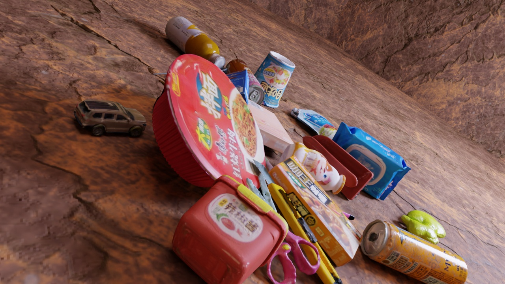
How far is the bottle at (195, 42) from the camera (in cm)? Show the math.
Edges: (167, 21), (224, 66)
Actual size across the line of sight ≈ 17.4 cm
Size in the image = √((224 - 167)² + (66 - 21)²) = 73 px
Focal length ≈ 360 px
Distance = focal length × actual size / size in the image = 360 × 17.4 / 73 = 85.8 cm
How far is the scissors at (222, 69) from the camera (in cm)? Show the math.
Edges: (148, 71), (227, 70)
Actual size across the line of sight ≈ 16.5 cm
Size in the image = √((227 - 148)² + (71 - 70)²) = 79 px
Distance = focal length × actual size / size in the image = 360 × 16.5 / 79 = 75.2 cm
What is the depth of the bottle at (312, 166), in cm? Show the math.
Edges: (285, 148), (344, 185)
Actual size across the line of sight ≈ 11.4 cm
Size in the image = √((344 - 285)² + (185 - 148)²) = 70 px
Distance = focal length × actual size / size in the image = 360 × 11.4 / 70 = 58.6 cm
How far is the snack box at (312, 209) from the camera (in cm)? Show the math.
Edges: (279, 164), (353, 258)
Actual size across the line of sight ≈ 16.6 cm
Size in the image = √((353 - 279)² + (258 - 164)²) = 120 px
Distance = focal length × actual size / size in the image = 360 × 16.6 / 120 = 49.8 cm
